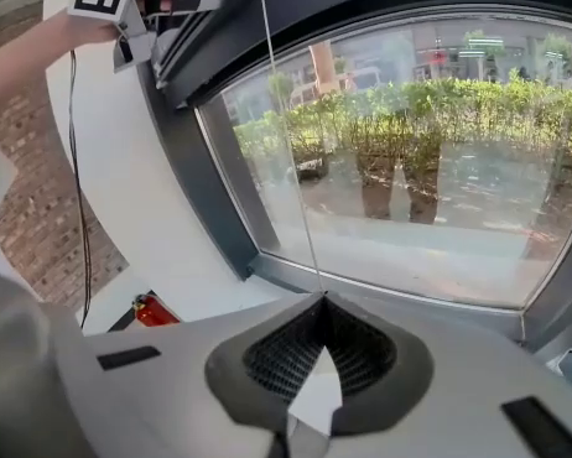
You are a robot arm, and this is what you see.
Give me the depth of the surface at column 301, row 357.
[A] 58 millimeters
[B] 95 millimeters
[B] 95 millimeters

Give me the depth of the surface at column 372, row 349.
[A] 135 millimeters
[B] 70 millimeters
[B] 70 millimeters

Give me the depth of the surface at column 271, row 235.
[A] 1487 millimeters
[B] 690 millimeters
[B] 690 millimeters

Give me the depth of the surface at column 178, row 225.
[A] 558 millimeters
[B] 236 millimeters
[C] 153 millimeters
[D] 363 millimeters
[A] 558 millimeters

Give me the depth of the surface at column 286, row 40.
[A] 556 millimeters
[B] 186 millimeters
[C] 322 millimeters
[B] 186 millimeters

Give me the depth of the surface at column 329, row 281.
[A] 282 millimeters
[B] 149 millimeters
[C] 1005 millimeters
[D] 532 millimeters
[D] 532 millimeters

